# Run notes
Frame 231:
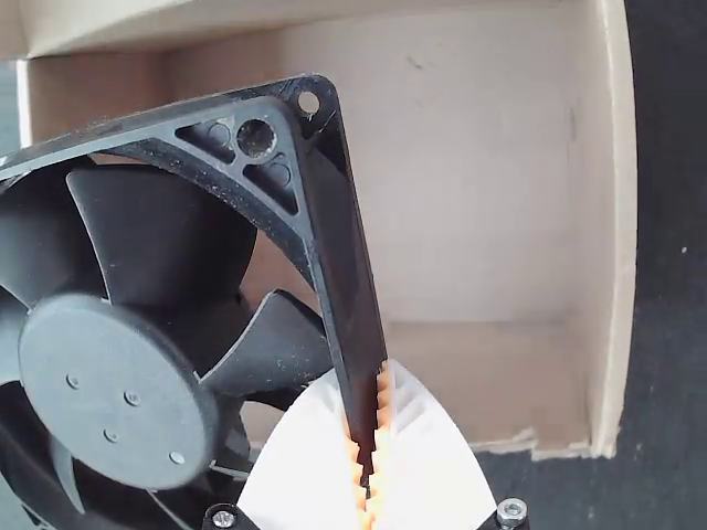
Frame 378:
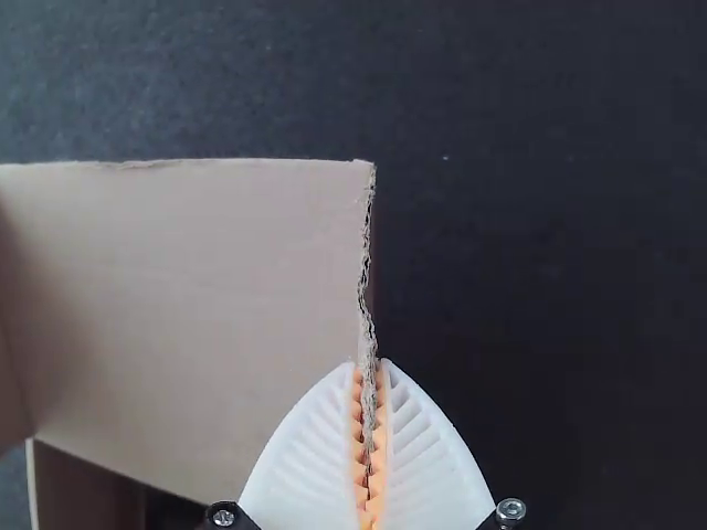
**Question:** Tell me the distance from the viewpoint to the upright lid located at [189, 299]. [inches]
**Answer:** From the lens, the upright lid located at [189, 299] is about 7.7 inches away.

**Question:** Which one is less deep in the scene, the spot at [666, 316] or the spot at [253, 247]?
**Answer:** Of the spot at [666, 316] and the spot at [253, 247], nearest the camera position is the spot at [253, 247].

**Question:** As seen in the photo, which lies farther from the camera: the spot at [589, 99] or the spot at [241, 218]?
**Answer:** Of the spot at [589, 99] and the spot at [241, 218], the camera is farther from the spot at [589, 99].

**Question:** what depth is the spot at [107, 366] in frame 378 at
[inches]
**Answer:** From the lens, the spot at [107, 366] in frame 378 is about 8.4 inches away.

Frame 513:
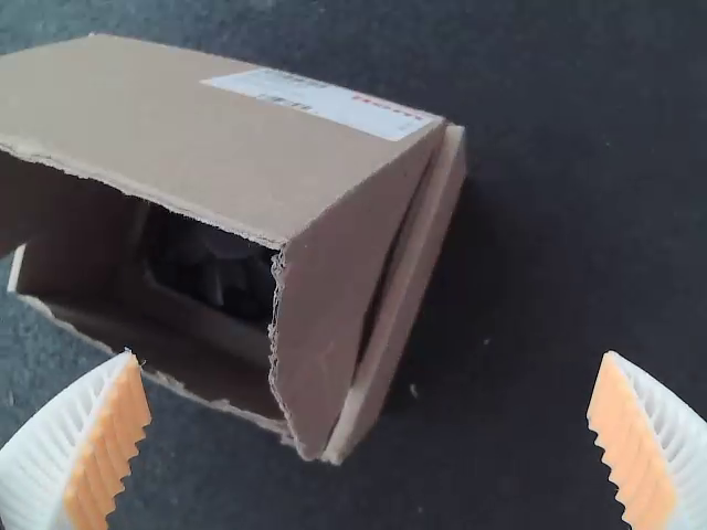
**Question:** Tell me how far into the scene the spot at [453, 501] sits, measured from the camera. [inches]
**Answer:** The camera sees the spot at [453, 501] at a depth of 11.4 inches.

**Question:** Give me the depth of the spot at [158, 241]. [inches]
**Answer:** The distance from the camera to the spot at [158, 241] is 12.6 inches.

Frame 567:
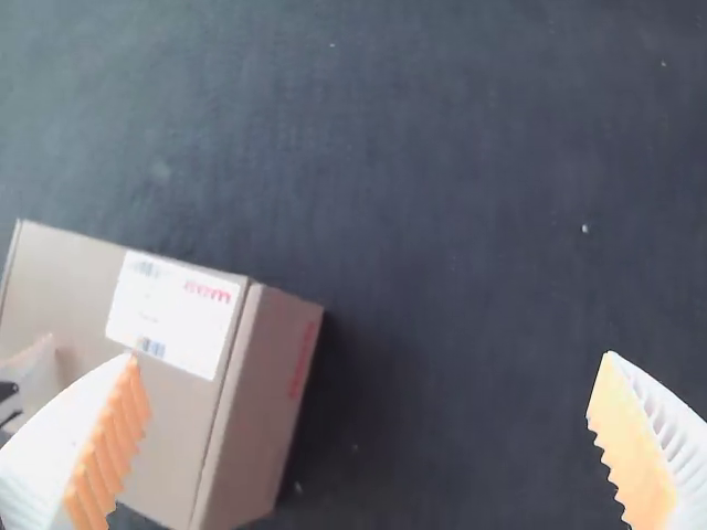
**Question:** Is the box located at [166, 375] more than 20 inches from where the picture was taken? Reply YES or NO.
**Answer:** NO

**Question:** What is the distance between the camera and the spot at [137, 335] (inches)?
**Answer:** The spot at [137, 335] is at a depth of 10.6 inches.

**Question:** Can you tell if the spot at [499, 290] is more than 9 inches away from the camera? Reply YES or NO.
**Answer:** YES

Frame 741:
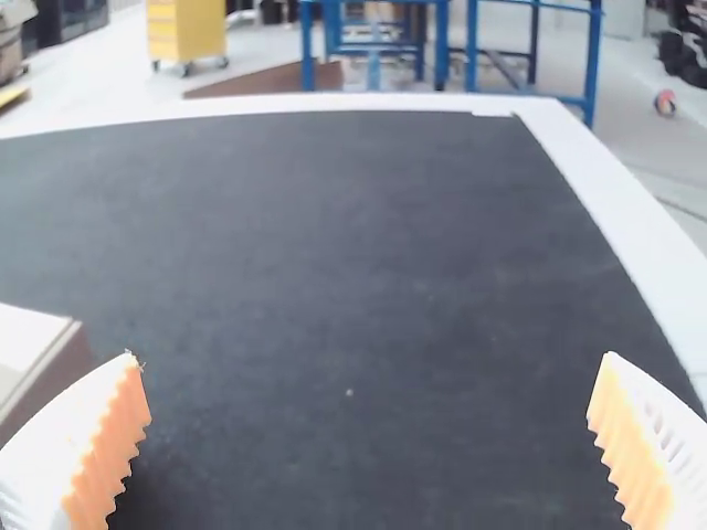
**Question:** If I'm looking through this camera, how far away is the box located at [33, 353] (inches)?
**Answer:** Looking through the camera, the box located at [33, 353] is about 10.7 inches away.

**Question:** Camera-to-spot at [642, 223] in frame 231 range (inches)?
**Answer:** The distance from the camera to the spot at [642, 223] in frame 231 is 8.3 inches.

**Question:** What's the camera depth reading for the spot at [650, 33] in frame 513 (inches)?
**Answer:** The range from the camera to the spot at [650, 33] in frame 513 is 11.0 inches.

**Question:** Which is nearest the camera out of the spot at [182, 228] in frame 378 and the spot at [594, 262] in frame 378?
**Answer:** The spot at [182, 228] in frame 378 and the spot at [594, 262] in frame 378 differ in depth, and the closer of them is the spot at [182, 228] in frame 378.

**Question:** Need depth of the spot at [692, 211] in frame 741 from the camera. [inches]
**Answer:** In camera coordinates, the spot at [692, 211] in frame 741 has a depth of 106.3 inches.

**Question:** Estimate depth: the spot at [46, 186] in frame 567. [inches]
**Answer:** As far as I can tell, the spot at [46, 186] in frame 567 is 16.7 inches from the camera.

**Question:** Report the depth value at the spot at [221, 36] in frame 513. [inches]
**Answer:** The depth of the spot at [221, 36] in frame 513 is 12.9 inches.

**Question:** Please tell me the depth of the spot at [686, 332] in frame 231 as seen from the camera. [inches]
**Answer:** The spot at [686, 332] in frame 231 has a depth from the camera of 8.5 inches.

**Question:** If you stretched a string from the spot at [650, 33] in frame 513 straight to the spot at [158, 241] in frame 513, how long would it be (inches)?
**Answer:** The spot at [650, 33] in frame 513 and the spot at [158, 241] in frame 513 are 11.9 inches apart.

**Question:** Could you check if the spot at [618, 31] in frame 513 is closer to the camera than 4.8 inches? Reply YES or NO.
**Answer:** NO

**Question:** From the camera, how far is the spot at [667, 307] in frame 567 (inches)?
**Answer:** From where the picture was taken, the spot at [667, 307] in frame 567 is about 11.5 inches away.

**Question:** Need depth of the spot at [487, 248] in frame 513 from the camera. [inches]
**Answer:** The estimated depth of the spot at [487, 248] in frame 513 from the camera is 11.6 inches.

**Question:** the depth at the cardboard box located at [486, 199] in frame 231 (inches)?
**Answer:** The cardboard box located at [486, 199] in frame 231 lies at roughly 8.9 inches from the camera.

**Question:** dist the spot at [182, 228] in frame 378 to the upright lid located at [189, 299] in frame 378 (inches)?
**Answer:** The Euclidean distance from the spot at [182, 228] in frame 378 to the upright lid located at [189, 299] in frame 378 measures 1.0 inches.

